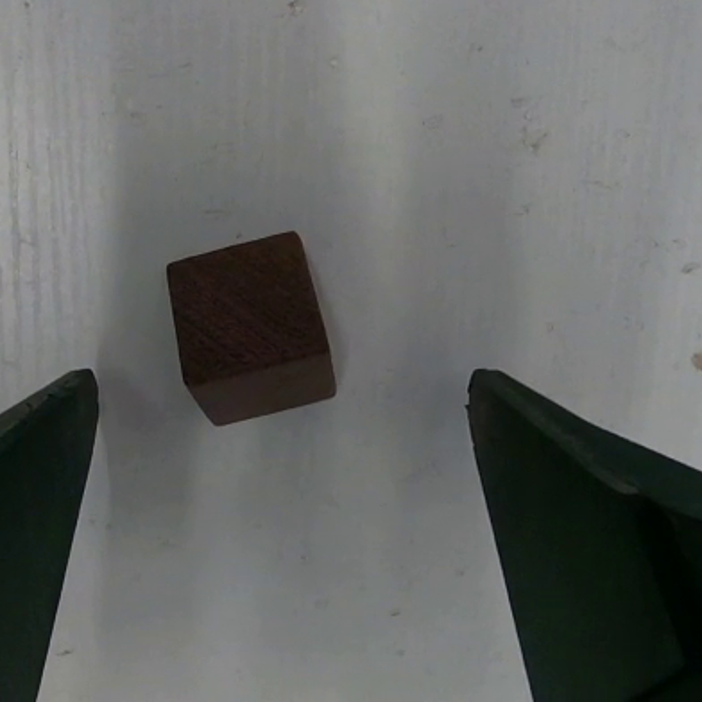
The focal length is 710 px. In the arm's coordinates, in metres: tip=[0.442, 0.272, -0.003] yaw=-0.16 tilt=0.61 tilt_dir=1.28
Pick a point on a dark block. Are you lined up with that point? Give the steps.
Dark block: at (249, 323)
Spot straight below the gripper: (287, 368)
Offset right in the image: about -0.007 m
Offset up in the image: about 0.012 m
Image right, in the arm's axes = (cos(yaw), sin(yaw)) = (cos(-0.16), sin(-0.16)) = (0.987, -0.159)
Image up, in the arm's axes = (-sin(yaw), cos(yaw)) = (0.159, 0.987)
Move = offset right * image right + offset up * image up = -0.007 * (0.987, -0.159) + 0.012 * (0.159, 0.987) = (-0.005, 0.013) m
Target = tip + move = (0.442, 0.272) + (-0.005, 0.013) = (0.437, 0.285) m
Length of the move = sqrt((-0.005)^2 + 0.013^2) = 0.014 m
Lined up (within 0.02 m)? 0.014 < 0.02, so yes
